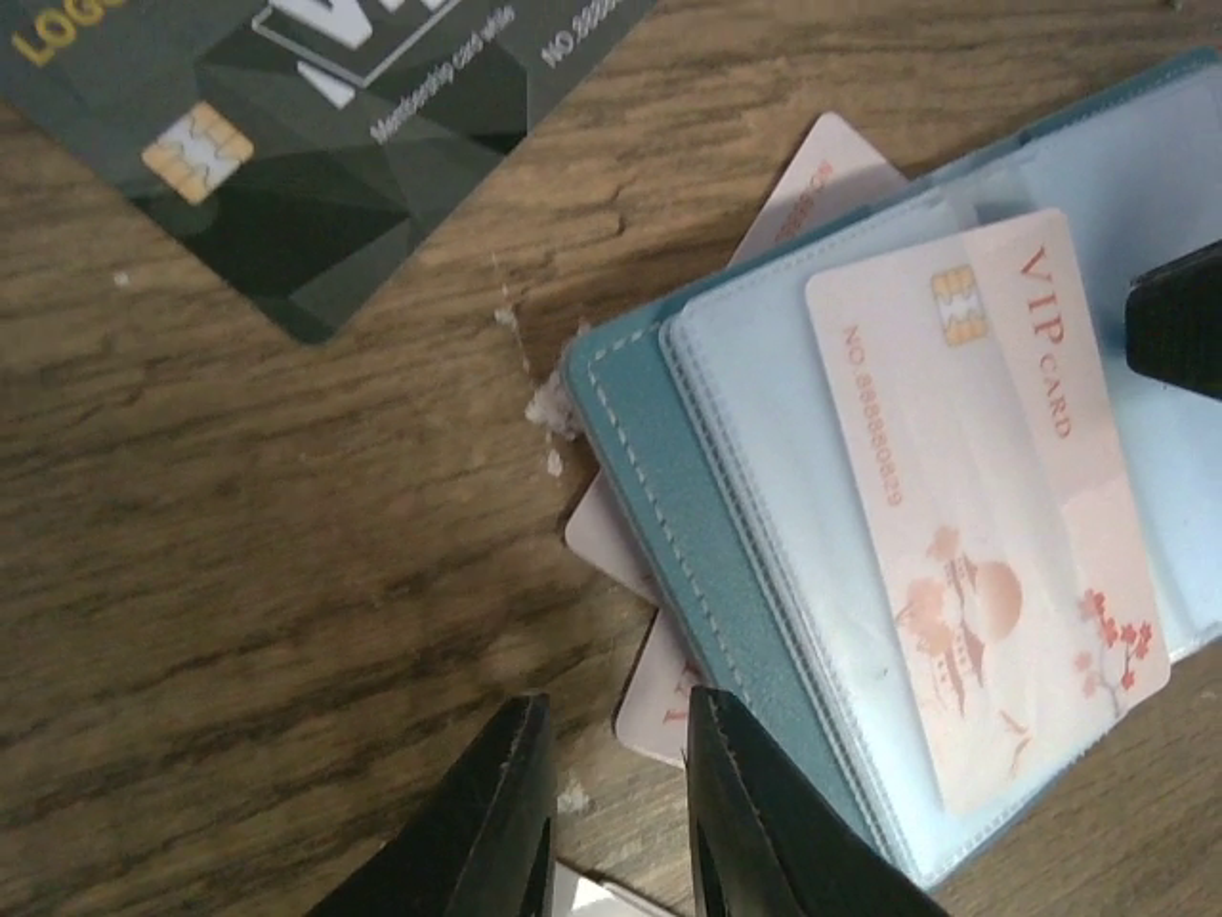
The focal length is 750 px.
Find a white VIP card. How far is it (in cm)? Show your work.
Position in the image: (957, 342)
Opposite edges: (932, 243), (1071, 759)
Apparent size = sqrt((1071 - 932)^2 + (759 - 243)^2) = 534 px
True size: about 8.7 cm
Distance from the camera = focal length * true size / apparent size = 750 * 8.7 / 534 = 12.2 cm
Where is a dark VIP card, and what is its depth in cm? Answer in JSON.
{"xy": [298, 138], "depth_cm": 9.9}
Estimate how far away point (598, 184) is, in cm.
11.3
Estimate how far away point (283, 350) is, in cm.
9.7
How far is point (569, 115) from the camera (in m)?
0.112
